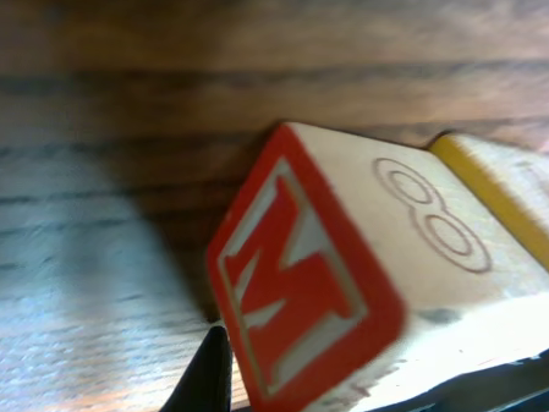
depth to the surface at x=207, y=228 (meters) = 0.064
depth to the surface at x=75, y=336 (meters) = 0.075
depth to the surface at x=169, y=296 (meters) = 0.076
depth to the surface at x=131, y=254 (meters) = 0.062
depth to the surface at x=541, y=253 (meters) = 0.054
